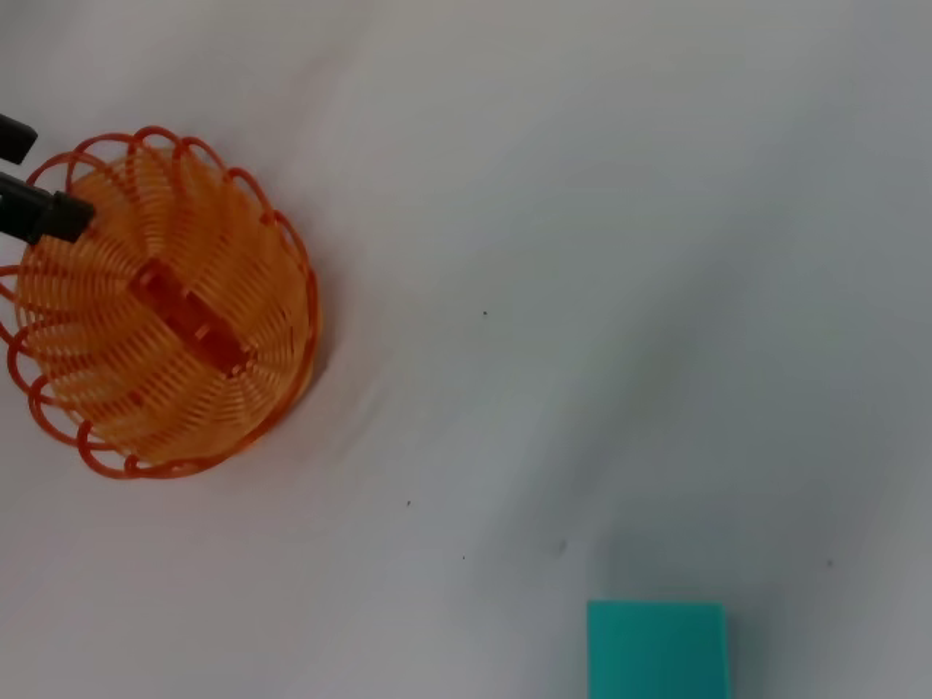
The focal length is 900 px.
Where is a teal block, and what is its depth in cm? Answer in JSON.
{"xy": [651, 648], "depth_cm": 28.4}
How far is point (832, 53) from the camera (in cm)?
35.3
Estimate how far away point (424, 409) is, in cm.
35.8
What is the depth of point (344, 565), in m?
0.354
